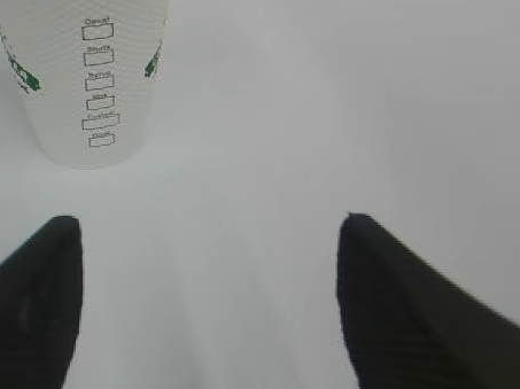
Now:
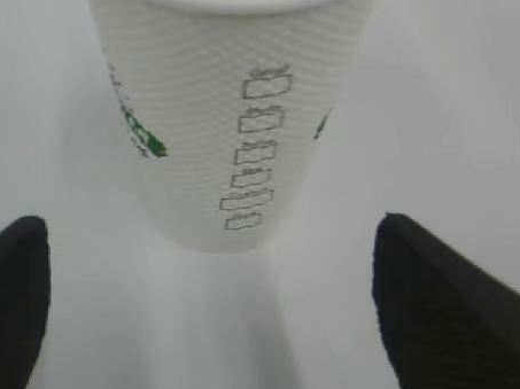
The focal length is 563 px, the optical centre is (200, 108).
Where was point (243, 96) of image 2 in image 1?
[83, 38]
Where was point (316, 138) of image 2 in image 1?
[148, 75]
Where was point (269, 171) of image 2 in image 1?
[112, 97]
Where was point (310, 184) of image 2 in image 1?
[159, 123]
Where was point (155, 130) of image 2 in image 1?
[30, 68]
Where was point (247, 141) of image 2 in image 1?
[91, 72]
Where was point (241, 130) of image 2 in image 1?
[86, 64]
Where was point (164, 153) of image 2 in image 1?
[38, 86]
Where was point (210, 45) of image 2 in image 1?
[56, 2]
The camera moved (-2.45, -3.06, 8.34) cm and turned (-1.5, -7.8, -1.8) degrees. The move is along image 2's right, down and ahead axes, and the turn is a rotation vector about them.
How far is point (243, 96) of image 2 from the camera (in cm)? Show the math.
Match in image 1: (83, 38)
Lens distortion: small
With the camera's turn undone = (83, 38) rotated by (1.5, 7.8, 1.8) degrees = (163, 22)
Parallax in x = 163 - 243 = -80 px
Pixels from centre = 163 - 200 = -37 px
Depth = (focal length * move right - pixels from centre * move ahead) / parallax = (563 * (-2.45) - (-37) * 8.34) / (-80) = (-1379.35 - (-308.58)) / (-80) = -1070.77 / (-80) = 13.4 cm
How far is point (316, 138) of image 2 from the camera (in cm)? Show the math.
Match in image 1: (148, 75)
Lens distortion: small
With the camera's turn undone = (148, 75) rotated by (1.5, 7.8, 1.8) degrees = (226, 60)
Parallax in x = 226 - 316 = -90 px
Pixels from centre = 226 - 200 = 26 px
Depth = (focal length * move right - pixels from centre * move ahead) / parallax = (563 * (-2.45) - 26 * 8.34) / (-90) = (-1379.35 - 216.84) / (-90) = -1596.19 / (-90) = 17.7 cm
